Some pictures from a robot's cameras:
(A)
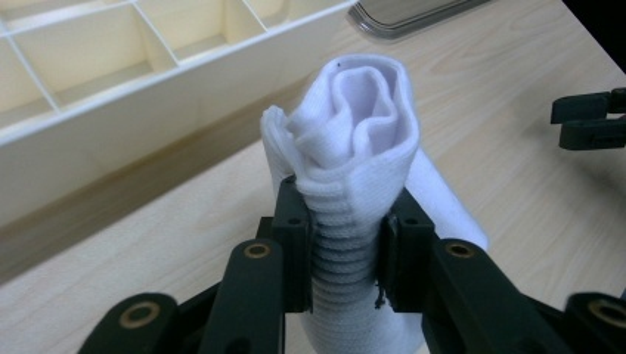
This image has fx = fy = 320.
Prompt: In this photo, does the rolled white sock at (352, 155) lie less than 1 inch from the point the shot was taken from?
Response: no

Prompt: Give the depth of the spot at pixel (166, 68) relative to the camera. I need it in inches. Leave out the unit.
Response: 7.4

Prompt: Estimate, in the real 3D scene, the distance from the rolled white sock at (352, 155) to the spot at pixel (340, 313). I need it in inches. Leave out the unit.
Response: 1.8

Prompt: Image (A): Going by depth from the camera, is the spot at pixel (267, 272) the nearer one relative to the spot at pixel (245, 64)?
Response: yes

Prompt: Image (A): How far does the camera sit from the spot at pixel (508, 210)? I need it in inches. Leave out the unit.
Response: 10.6

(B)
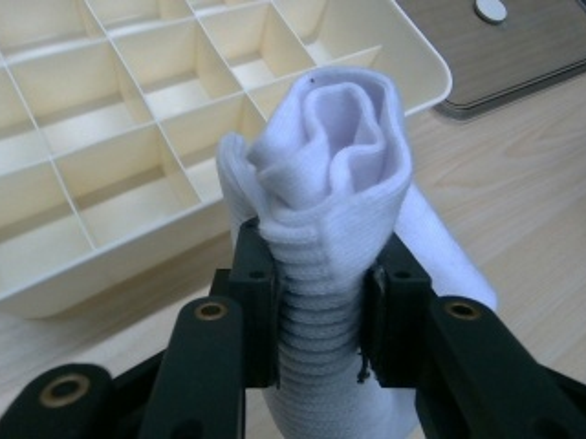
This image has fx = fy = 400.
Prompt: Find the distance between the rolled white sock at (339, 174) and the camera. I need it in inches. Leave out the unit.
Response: 3.4

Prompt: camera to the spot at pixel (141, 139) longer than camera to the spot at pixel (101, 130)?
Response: no

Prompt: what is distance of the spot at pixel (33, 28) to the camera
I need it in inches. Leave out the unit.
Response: 10.3

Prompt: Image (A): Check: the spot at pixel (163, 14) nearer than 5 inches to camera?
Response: no

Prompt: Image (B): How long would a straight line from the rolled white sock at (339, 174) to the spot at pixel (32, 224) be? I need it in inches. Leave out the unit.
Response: 8.3

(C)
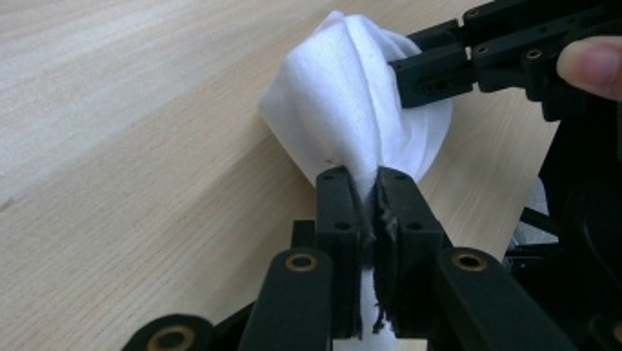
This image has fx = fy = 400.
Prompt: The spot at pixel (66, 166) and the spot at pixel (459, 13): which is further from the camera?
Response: spot at pixel (459, 13)

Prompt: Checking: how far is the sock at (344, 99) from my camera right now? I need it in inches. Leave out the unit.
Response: 4.3

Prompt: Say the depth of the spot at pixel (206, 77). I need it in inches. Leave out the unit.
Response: 6.3

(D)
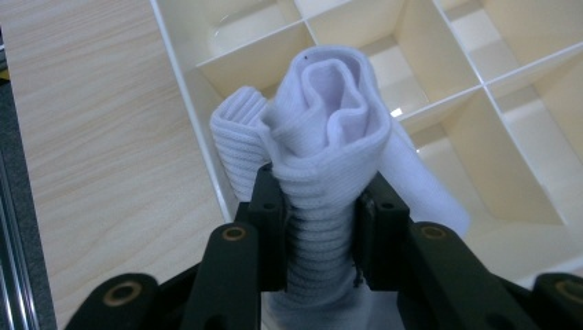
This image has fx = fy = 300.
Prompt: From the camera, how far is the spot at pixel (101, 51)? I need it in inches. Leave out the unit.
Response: 8.2

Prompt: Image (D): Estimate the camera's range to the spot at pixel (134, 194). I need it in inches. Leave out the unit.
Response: 7.4

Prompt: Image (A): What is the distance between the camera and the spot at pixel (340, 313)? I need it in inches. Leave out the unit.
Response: 3.6

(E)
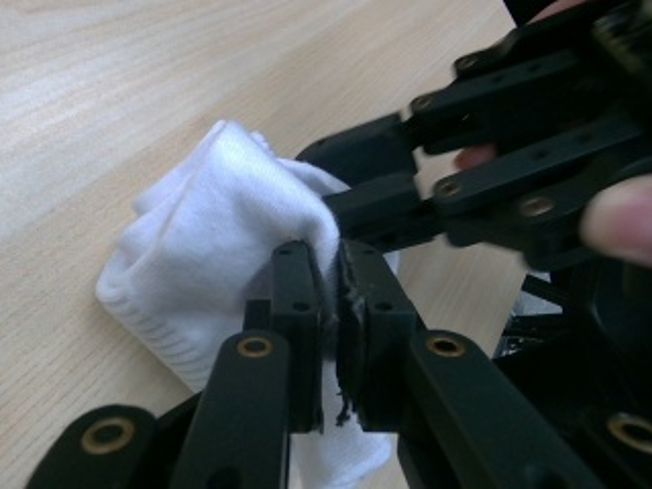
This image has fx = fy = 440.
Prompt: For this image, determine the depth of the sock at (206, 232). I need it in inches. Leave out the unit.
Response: 4.0

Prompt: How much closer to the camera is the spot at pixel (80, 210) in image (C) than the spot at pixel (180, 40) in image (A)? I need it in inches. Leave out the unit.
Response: 3.4

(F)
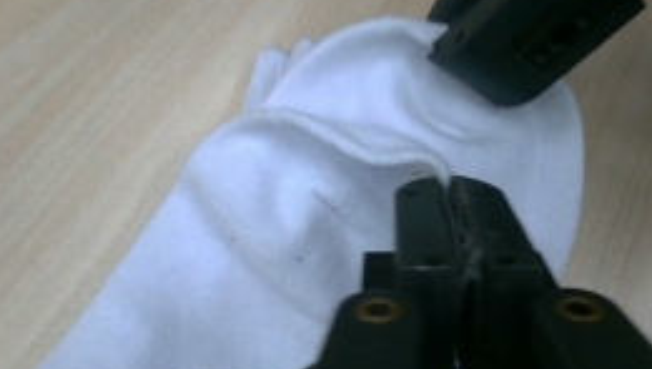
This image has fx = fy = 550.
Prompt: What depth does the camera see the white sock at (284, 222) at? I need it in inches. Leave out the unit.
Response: 4.2

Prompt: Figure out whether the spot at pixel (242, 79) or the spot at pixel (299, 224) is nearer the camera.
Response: spot at pixel (299, 224)

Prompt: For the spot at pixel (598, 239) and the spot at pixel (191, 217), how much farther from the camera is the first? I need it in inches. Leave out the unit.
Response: 1.3

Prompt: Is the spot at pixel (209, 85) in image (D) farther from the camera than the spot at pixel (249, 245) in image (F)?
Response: yes

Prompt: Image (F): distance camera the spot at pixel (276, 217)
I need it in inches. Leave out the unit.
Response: 4.2

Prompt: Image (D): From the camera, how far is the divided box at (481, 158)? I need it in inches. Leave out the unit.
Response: 5.9

